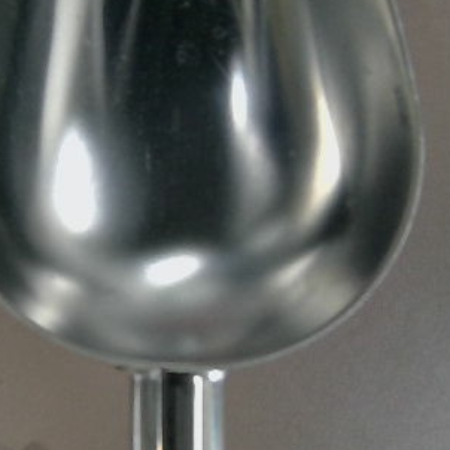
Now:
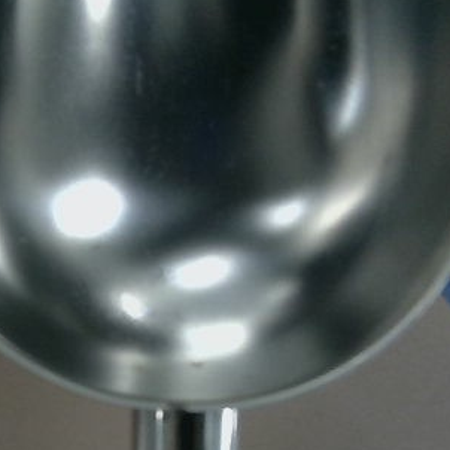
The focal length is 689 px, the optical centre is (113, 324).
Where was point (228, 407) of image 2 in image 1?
moved
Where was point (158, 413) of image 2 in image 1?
moved
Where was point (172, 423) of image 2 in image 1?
moved
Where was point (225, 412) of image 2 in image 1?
moved
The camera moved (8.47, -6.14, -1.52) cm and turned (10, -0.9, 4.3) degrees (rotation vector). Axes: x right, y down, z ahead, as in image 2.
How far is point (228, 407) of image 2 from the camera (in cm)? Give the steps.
Match in image 1: it moved, so can't triangulate
Estimated depth ~ 11.5 cm
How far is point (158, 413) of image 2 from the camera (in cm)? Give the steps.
Match in image 1: it moved, so can't triangulate
Estimated depth ~ 11.6 cm
